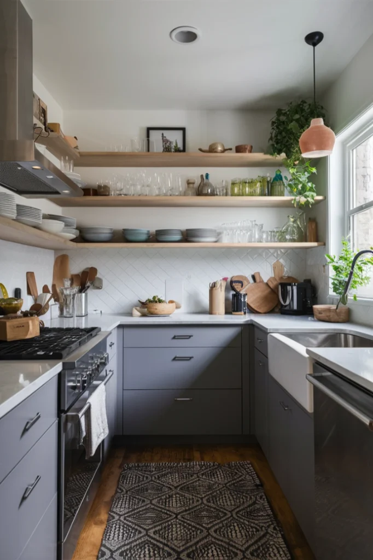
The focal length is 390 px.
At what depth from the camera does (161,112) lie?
3.48 m

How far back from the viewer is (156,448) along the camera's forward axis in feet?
9.40

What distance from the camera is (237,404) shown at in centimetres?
283

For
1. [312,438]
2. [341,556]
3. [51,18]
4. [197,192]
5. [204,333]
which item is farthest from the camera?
[197,192]

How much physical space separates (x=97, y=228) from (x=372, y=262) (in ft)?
6.81

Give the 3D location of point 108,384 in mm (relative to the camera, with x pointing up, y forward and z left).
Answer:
(-652, 2439, 491)

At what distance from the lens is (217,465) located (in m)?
2.55

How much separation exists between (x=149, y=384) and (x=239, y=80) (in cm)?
237

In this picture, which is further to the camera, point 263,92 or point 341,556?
point 263,92

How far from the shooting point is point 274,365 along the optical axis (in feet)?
7.00

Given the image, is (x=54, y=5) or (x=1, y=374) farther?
(x=54, y=5)

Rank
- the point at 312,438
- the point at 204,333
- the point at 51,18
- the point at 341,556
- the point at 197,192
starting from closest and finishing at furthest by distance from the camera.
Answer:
the point at 341,556 < the point at 312,438 < the point at 51,18 < the point at 204,333 < the point at 197,192

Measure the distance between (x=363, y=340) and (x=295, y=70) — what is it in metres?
1.98

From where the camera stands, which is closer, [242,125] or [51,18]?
[51,18]

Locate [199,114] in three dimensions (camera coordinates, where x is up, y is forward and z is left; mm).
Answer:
(1478, 3480, -120)

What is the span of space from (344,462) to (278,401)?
89 centimetres

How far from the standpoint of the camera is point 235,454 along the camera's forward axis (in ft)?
9.00

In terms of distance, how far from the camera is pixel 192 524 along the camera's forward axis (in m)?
1.94

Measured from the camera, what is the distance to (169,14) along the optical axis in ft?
7.23

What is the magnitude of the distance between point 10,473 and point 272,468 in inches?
65.5

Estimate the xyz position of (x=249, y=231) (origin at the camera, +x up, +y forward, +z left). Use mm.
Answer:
(412, 3318, -538)

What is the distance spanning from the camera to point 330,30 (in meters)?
2.35

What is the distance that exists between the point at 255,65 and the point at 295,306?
1824 millimetres
